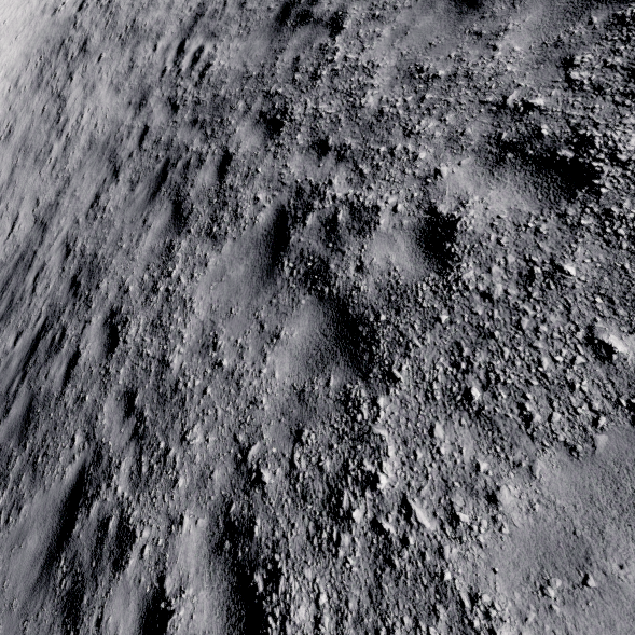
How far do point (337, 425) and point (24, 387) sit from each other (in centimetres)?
638

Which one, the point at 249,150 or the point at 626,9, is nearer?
the point at 626,9

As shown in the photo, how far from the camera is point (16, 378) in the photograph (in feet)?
21.3

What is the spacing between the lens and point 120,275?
19.6ft

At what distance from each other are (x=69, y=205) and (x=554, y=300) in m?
10.8

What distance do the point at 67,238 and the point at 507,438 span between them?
9614 mm

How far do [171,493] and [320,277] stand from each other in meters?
2.61

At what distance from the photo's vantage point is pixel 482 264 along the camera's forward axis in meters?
2.76

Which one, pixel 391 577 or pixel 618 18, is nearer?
pixel 391 577

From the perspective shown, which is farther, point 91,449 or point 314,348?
point 91,449

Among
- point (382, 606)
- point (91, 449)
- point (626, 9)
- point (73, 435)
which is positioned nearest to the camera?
point (382, 606)

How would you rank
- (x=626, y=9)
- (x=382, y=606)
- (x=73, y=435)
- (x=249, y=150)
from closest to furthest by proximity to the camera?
(x=382, y=606), (x=626, y=9), (x=73, y=435), (x=249, y=150)

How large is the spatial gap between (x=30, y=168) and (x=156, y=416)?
1219cm

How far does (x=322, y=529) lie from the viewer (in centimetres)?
258

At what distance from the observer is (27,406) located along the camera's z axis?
5.78 meters

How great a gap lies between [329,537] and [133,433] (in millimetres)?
2772

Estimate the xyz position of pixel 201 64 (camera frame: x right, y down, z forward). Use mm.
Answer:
(-2799, -6094, 8033)

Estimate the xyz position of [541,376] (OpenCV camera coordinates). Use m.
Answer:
(1.45, 0.38, 2.27)

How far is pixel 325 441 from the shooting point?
284cm

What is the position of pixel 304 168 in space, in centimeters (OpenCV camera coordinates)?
(-17, -197, 448)

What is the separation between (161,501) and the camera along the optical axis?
3.48m

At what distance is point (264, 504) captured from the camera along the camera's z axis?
2891 millimetres

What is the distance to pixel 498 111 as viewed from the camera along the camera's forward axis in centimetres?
328
